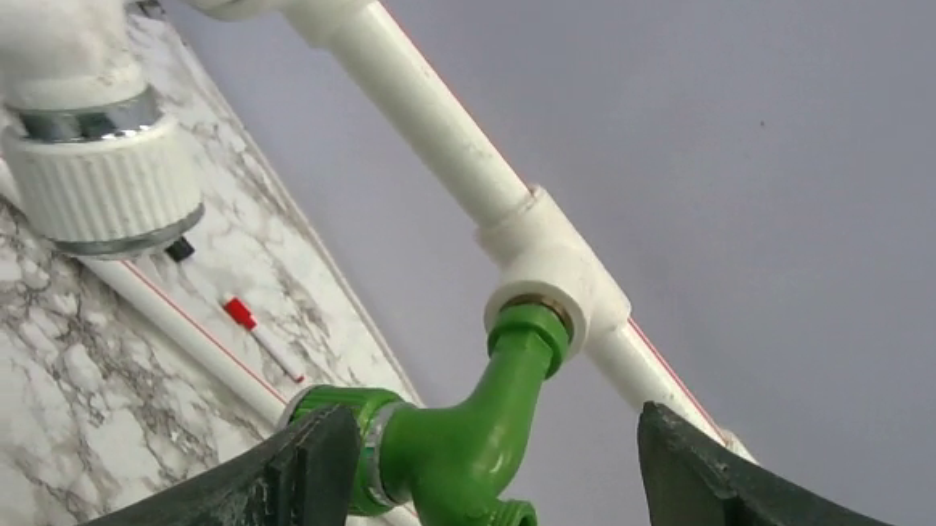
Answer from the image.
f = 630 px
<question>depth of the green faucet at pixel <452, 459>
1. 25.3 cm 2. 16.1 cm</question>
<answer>2</answer>
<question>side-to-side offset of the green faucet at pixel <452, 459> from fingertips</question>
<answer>left by 1.1 cm</answer>
